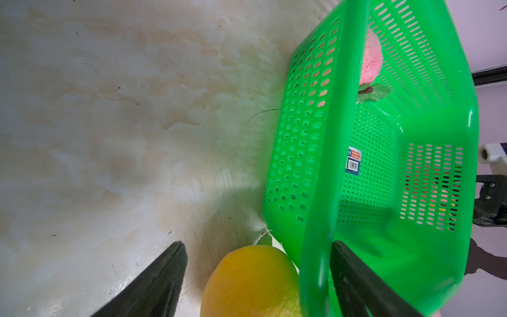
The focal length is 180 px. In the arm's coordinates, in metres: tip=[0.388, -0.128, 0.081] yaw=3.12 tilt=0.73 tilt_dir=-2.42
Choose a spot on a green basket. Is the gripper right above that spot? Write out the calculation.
Green basket: at (397, 210)
Spot straight below the gripper: (212, 216)
Gap right in the image ≈ 0.350 m
Gap up in the image ≈ -0.051 m, after correcting for the viewing angle (in raw pixels, the point is above the landing spot)
Image right, in the arm's axes = (cos(yaw), sin(yaw)) = (cos(3.12), sin(3.12)) = (-1.000, 0.022)
Image up, in the arm's axes = (-sin(yaw), cos(yaw)) = (-0.022, -1.000)
Move = gap right × image right + gap up × image up = 0.350 × (-1.000, 0.022) + (-0.051) × (-0.022, -1.000) = (-0.349, 0.059) m
Goal = tip + move = (0.388, -0.128) + (-0.349, 0.059) = (0.039, -0.069) m
Distance to move = √((-0.349)² + 0.059²) = 0.354 m
Lined up (within 0.02 m)? 0.354 ≥ 0.02, so no
